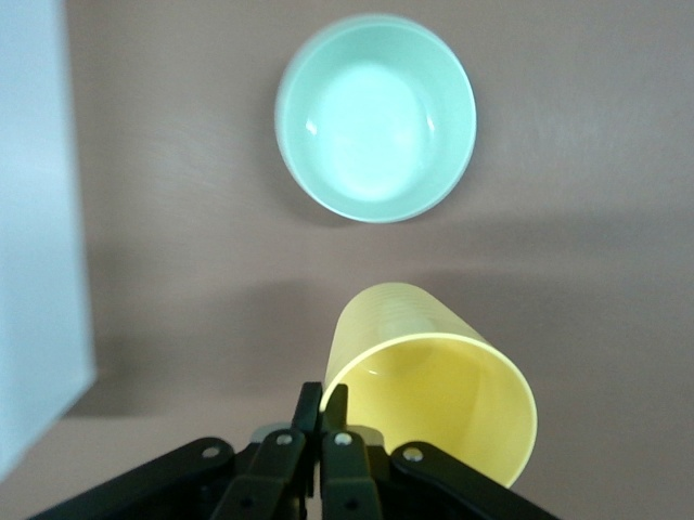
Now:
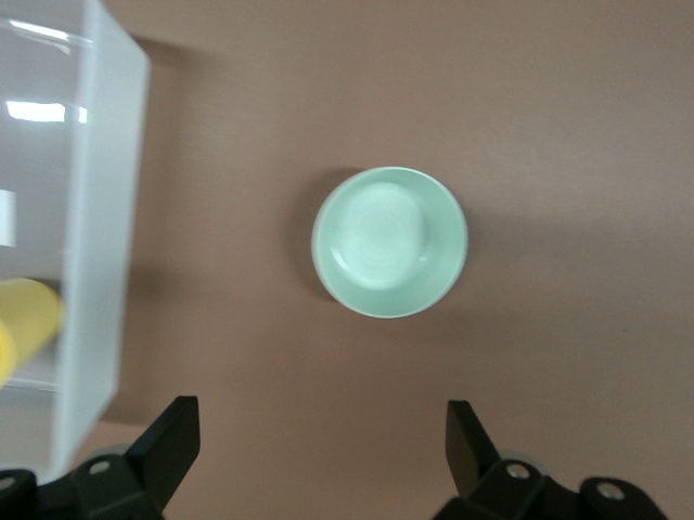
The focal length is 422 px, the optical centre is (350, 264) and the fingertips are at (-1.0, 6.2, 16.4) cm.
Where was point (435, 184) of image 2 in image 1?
[425, 39]
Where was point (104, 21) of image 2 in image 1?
out of view
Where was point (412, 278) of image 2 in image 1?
[417, 180]
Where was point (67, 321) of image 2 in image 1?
out of view
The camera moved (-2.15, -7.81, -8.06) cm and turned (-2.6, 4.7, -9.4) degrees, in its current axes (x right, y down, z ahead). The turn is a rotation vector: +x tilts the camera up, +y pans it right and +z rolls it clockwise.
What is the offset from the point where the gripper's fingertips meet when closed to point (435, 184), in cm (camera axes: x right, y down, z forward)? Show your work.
Same point in image 1: (425, 39)
Lens distortion: small
With the camera's turn undone = (425, 39) rotated by (2.6, -4.7, 9.4) degrees = (429, 30)
Parallax in y = 30 − 184 = -154 px
Pixels from centre = 30 − 264 = -234 px
Depth = (focal length × move down − pixels from centre × move ahead) ÷ parallax = (422 × (-7.81) − (-234) × (-8.06)) ÷ (-154) = (-3295.82 − 1886.04) ÷ (-154) = -5181.86 ÷ (-154) = 33.6 cm
Right of the camera = (x − centre x) × depth ÷ focal length = (435 − 350) × 33.6 ÷ 422 = 6.8 cm
Down from the camera = (y − centre y) × depth ÷ focal length = (184 − 264) × 33.6 ÷ 422 = -6.4 cm
From the fingertips = (right, down, depth) − fingertips = (6.8, -6.4, 33.6) − (-1.0, 6.2, 16.4) = (7.8, -12.6, 17.2) cm
Between the fingers? no
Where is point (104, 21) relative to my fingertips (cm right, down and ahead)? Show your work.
Same point in image 1: out of view, so can't triangulate
Depth ≈ 23.9 cm
Right of the camera ≈ -14.1 cm
Down from the camera ≈ -14.0 cm
From the fingertips = (right, down, depth) − fingertips = (-14.1, -14.0, 23.9) − (-1.0, 6.2, 16.4) = (-13.1, -20.2, 7.5) cm
Between the fingers? no
